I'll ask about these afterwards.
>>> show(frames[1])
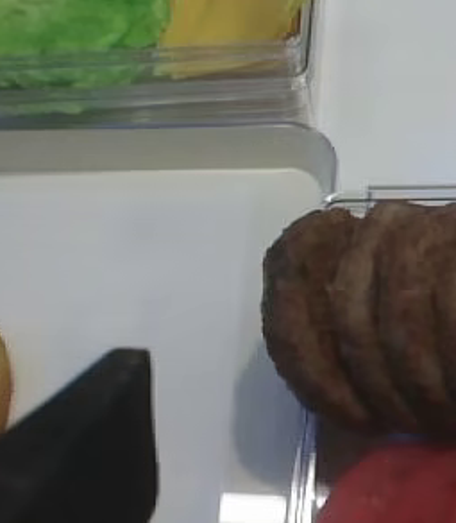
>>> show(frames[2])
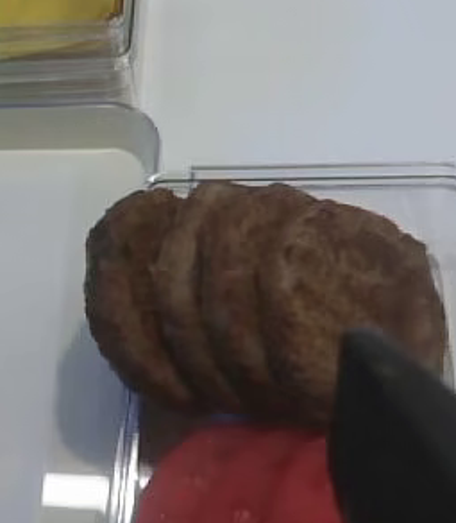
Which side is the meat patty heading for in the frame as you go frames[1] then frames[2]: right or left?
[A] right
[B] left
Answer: B
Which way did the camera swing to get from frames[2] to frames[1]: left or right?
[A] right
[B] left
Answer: B
